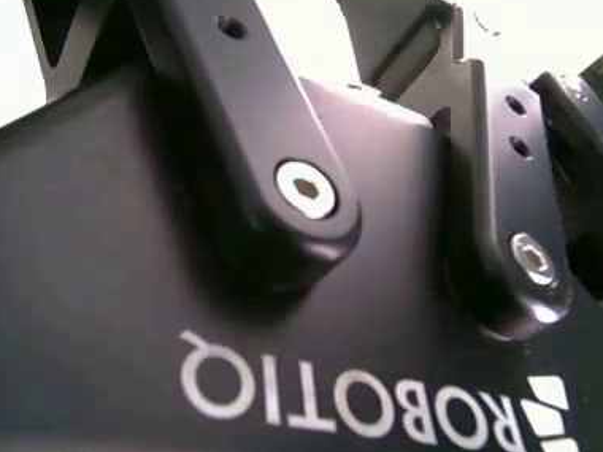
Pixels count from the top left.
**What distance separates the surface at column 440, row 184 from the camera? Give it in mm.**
101 mm

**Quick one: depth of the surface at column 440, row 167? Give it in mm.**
104 mm

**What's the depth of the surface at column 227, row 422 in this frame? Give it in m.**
0.063 m

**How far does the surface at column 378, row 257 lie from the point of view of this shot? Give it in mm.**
84 mm

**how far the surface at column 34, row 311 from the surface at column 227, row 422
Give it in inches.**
0.9 in

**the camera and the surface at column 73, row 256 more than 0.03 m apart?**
yes

